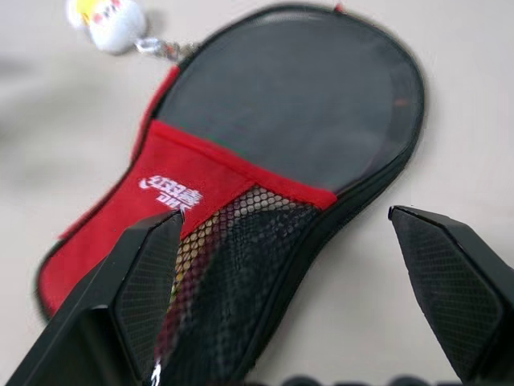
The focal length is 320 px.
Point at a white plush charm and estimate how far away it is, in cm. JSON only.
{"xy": [115, 23], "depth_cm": 28.0}
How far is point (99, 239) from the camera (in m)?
0.176
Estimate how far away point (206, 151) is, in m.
0.197
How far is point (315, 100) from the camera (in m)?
0.221
